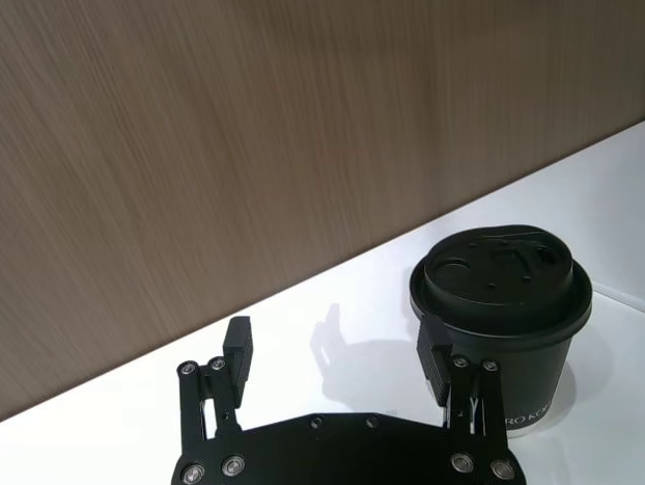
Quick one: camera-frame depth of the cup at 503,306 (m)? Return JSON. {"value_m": 0.188}
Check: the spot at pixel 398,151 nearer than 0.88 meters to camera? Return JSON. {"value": true}
